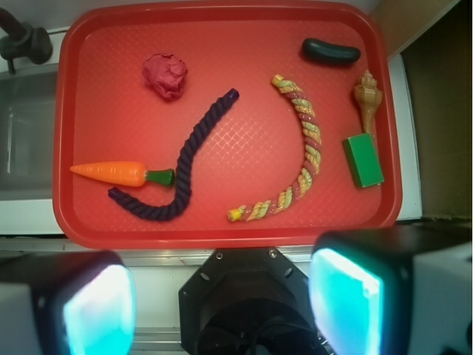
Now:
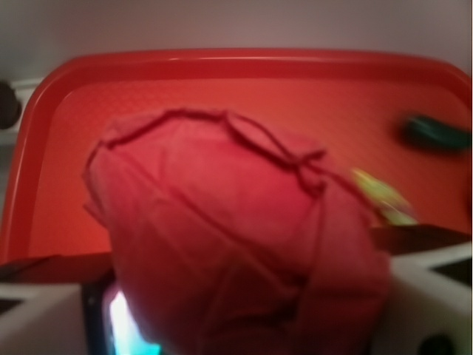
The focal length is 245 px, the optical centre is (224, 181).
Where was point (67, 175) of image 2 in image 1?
[96, 88]
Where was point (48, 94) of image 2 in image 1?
[75, 36]
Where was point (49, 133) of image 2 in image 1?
[78, 63]
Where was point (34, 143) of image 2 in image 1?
[70, 69]
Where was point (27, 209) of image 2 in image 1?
[72, 110]
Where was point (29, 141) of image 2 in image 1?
[67, 67]
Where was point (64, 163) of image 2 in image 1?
[93, 80]
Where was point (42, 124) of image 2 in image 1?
[74, 57]
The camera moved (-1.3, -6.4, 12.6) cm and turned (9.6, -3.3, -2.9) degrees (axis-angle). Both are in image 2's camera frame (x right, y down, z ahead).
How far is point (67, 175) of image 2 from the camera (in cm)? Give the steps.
In image 1: (96, 88)
Lens distortion: too large to triangulate
Depth ≈ 17.7 cm
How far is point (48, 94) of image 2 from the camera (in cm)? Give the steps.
In image 1: (75, 36)
Lens distortion: too large to triangulate
Depth ≈ 18.7 cm
